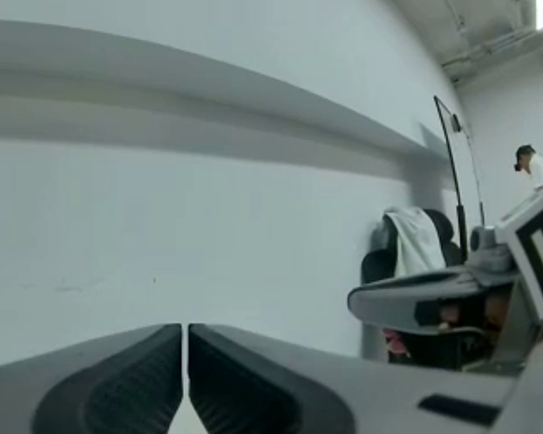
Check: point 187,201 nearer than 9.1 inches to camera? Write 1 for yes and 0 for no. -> 0
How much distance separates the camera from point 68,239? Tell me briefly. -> Close to 14.7 inches.
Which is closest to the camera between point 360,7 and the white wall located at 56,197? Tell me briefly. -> The white wall located at 56,197, it seems.
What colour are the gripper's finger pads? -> The finger pads are black.
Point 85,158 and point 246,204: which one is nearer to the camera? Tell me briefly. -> Point 85,158, it seems.
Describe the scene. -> A plain white wall with a ledge-like band fills most of the view, and two dark gripper fingers sit at the bottom. On the right are grey equipment, a black object with a pale cloth over it, and a tall dark-framed panel. A person wearing a dark cap is partly visible at the right edge.
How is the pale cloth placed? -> Draped over something black
